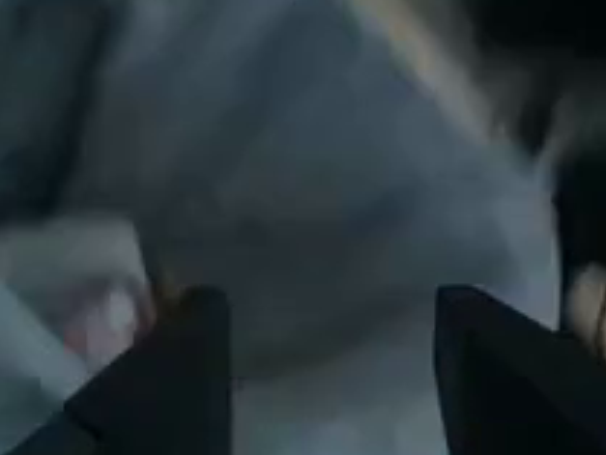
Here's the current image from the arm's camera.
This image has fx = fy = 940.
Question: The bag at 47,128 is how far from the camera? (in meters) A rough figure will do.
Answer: approximately 0.33 meters

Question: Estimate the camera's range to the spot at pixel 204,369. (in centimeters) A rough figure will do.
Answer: approximately 8 centimeters

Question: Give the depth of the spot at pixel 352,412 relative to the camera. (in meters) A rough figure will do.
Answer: approximately 0.23 meters

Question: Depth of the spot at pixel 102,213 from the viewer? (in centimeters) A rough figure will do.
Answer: approximately 36 centimeters

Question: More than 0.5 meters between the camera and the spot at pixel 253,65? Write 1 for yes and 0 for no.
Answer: 0

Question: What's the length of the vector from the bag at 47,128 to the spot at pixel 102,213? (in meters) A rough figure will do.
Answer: approximately 0.04 meters

